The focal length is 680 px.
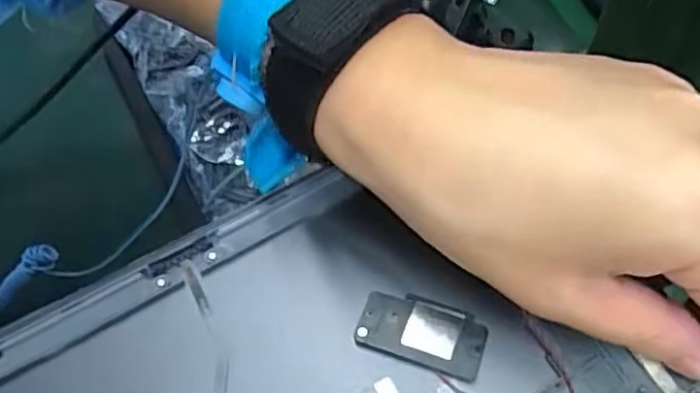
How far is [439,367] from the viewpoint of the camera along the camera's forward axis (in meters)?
0.210

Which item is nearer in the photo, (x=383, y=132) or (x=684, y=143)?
(x=684, y=143)

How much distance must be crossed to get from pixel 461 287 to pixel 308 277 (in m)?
0.052

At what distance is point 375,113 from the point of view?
0.577ft

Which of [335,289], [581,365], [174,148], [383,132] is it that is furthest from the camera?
[174,148]

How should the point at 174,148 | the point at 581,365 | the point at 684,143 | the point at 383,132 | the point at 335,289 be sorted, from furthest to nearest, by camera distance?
the point at 174,148, the point at 335,289, the point at 581,365, the point at 383,132, the point at 684,143

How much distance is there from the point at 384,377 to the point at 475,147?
0.277ft

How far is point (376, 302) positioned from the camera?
0.221 metres

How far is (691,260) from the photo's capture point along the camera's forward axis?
0.151 metres

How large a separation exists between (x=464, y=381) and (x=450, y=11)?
4.56 inches

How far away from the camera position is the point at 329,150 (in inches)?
7.44

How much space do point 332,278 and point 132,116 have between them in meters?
0.235

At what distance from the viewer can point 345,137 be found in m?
0.181

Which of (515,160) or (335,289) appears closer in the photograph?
(515,160)

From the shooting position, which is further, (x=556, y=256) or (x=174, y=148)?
(x=174, y=148)

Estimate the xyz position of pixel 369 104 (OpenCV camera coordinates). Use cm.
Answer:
(0.5, -2.4, 17.7)

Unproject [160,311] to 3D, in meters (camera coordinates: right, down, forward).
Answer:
(-0.064, 0.039, 0.230)

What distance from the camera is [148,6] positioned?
9.52 inches

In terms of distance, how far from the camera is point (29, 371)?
0.728ft

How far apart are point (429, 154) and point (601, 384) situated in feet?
0.305

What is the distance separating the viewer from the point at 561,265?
170 mm

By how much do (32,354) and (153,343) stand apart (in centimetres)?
3.9

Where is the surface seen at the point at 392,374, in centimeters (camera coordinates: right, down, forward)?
(1.3, 5.6, 21.1)
